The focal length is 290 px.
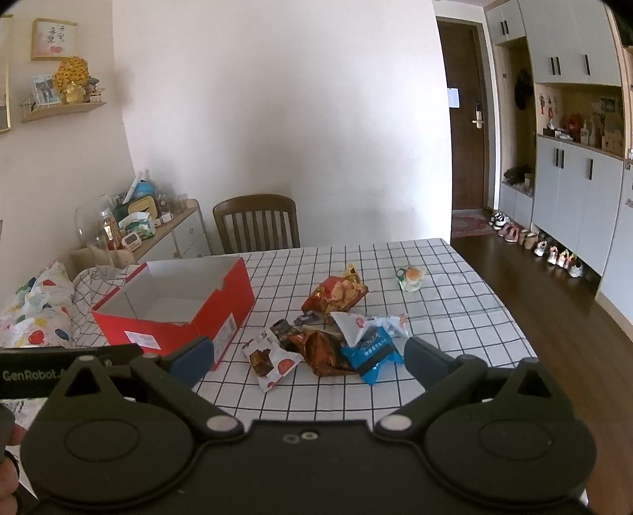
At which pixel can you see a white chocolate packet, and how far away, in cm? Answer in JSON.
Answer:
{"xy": [269, 359], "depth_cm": 40.8}

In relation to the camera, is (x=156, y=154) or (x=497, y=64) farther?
(x=497, y=64)

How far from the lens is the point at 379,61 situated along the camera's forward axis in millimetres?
1013

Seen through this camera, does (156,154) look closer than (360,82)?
No

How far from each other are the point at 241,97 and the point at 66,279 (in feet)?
3.362

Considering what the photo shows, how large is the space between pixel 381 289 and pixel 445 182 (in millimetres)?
959

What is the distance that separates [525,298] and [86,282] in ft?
7.300

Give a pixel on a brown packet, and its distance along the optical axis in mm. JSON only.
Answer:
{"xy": [325, 351], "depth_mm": 391}

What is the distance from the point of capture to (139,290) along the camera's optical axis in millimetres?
593

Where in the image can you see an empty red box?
(166, 317)

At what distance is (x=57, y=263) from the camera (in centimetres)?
75.9

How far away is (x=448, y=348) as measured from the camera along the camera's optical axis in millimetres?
412

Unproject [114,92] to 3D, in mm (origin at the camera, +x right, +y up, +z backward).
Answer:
(-1005, 903, -1045)

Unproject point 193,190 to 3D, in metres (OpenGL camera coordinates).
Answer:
(-0.587, 0.396, -1.355)

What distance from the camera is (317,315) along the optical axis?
53.3 cm

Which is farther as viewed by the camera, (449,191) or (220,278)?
(449,191)

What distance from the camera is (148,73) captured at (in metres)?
1.046

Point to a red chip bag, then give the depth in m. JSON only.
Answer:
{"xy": [336, 295], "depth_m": 0.494}

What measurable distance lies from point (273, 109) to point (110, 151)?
0.816 meters

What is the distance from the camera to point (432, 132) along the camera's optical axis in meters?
1.149

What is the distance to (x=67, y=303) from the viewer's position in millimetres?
613

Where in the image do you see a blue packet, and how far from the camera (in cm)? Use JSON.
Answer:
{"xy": [370, 353], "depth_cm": 38.2}

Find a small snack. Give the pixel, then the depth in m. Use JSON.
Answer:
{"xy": [412, 275], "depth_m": 0.558}
